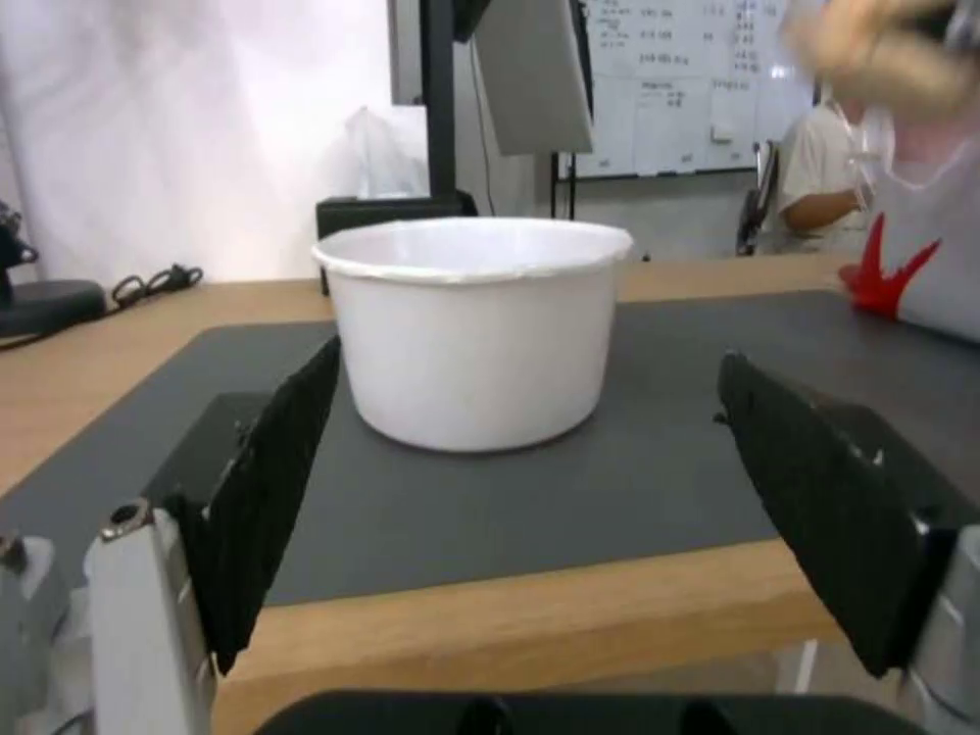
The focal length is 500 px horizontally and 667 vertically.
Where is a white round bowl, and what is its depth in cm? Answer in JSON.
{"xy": [475, 323], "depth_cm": 29.0}
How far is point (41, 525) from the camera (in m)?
0.253
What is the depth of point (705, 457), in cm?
31.4
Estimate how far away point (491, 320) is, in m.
0.291
